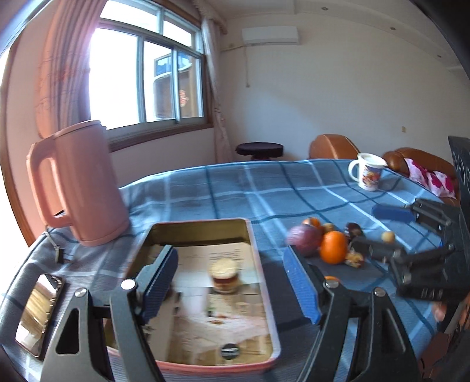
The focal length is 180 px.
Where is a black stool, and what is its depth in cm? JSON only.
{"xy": [260, 150], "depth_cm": 203.8}
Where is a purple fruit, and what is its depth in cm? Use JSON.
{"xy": [304, 236], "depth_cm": 21.8}
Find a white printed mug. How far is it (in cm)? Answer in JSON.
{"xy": [369, 172], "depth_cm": 41.1}
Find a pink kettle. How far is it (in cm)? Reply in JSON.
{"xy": [79, 182], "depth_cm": 23.4}
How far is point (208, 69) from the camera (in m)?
1.917
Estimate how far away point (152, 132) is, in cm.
129.8
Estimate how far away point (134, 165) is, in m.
1.180
